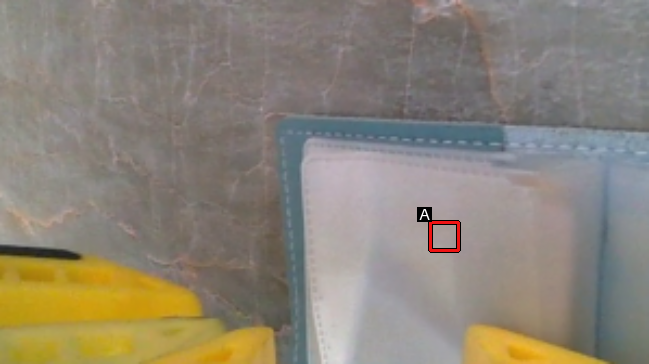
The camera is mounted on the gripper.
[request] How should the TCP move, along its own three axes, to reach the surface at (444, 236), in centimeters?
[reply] That's 1.4 centimetres right, 1.3 centimetres up and 1.6 centimetres forward.
